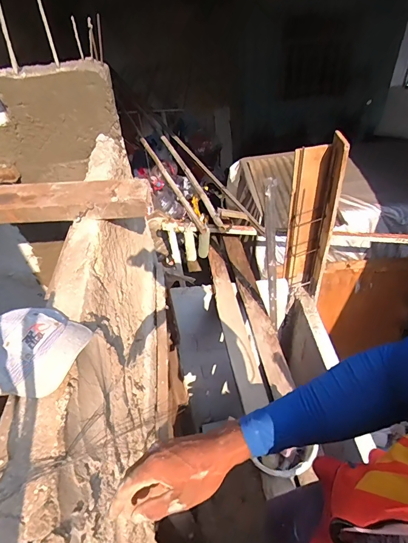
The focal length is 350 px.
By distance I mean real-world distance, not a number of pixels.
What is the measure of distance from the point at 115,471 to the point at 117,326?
14.39 inches

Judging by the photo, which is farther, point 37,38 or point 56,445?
point 37,38

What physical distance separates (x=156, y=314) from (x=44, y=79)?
3.237 feet

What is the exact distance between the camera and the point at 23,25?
131.8cm

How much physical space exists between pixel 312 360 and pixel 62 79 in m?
1.996

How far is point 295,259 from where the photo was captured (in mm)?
2000

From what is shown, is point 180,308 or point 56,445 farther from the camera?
point 180,308

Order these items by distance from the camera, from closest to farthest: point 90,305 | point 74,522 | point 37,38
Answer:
1. point 74,522
2. point 90,305
3. point 37,38

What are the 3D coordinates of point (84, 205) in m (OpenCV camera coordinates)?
(-0.327, -0.180, 0.944)

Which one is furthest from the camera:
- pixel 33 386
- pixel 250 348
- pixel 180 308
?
pixel 180 308

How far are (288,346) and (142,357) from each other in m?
1.273

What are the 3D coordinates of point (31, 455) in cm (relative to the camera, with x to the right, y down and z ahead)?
(-27.1, 28.9, 54.2)

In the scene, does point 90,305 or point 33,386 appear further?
point 90,305

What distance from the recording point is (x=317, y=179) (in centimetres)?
161.7

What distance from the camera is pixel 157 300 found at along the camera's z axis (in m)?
1.618

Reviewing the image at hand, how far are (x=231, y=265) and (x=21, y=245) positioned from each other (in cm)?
120.1

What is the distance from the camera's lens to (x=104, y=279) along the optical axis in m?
0.943

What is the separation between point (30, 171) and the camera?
144.3cm

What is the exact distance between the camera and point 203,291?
212.2cm

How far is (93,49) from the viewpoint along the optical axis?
123.9 cm

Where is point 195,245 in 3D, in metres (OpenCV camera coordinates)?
(-0.057, -0.167, 2.236)

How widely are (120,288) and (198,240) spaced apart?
46.65 inches

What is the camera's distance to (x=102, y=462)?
2.272 feet
